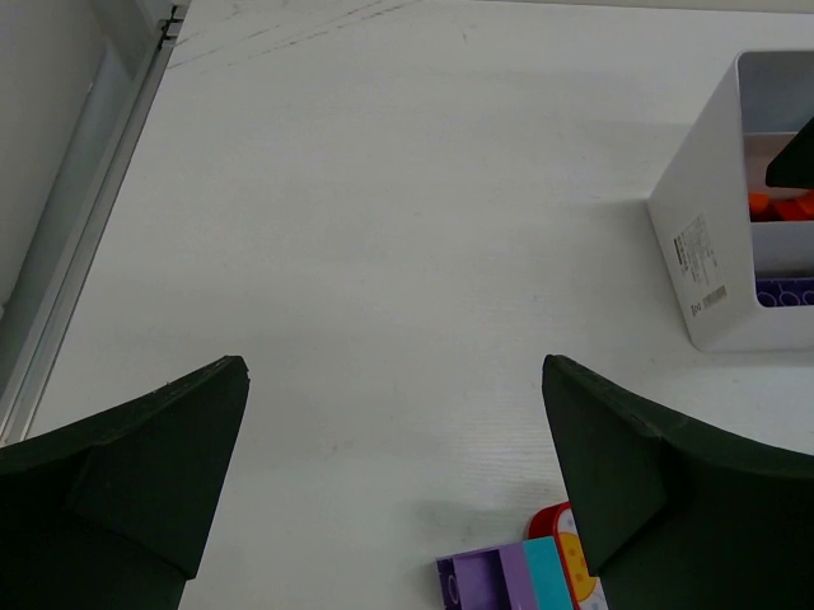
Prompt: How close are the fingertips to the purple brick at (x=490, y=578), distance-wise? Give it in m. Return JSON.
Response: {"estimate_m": 0.156}

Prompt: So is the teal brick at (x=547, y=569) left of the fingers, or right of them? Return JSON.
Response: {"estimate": "right"}

